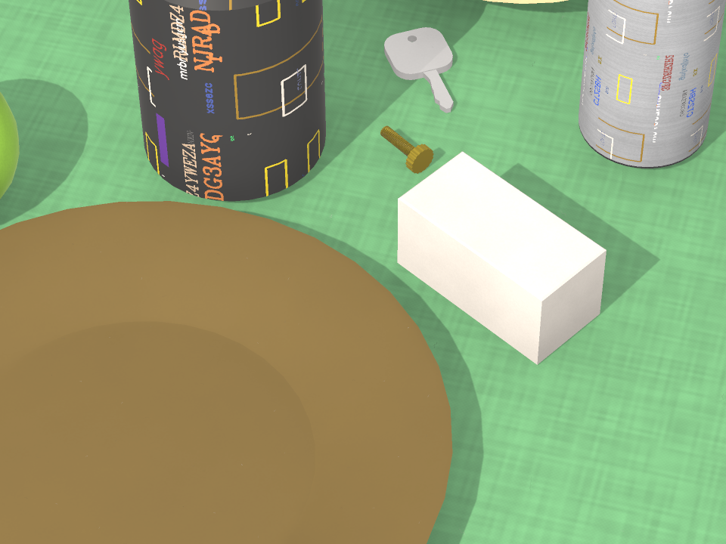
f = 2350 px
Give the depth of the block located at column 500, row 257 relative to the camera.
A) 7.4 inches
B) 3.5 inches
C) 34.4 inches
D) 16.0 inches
C
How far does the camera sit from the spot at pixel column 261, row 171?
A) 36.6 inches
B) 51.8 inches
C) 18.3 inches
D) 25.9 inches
A
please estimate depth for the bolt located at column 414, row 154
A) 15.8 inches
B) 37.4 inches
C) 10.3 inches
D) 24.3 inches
B
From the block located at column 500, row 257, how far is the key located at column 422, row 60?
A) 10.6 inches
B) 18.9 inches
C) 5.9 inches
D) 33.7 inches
C
